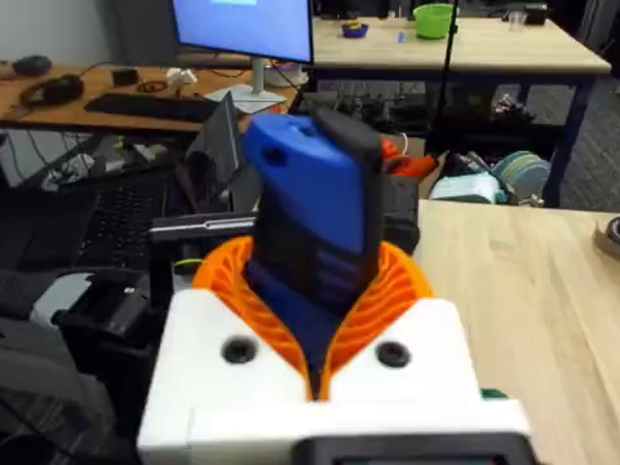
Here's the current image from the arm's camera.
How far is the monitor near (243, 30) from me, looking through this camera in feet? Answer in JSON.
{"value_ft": 5}
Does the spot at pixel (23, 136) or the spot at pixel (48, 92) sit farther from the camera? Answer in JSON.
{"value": "spot at pixel (23, 136)"}
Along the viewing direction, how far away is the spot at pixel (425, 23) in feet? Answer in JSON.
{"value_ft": 8}
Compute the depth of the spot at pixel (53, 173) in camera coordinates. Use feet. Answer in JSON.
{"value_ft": 9}
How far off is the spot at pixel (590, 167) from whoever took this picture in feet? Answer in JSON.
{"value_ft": 9}
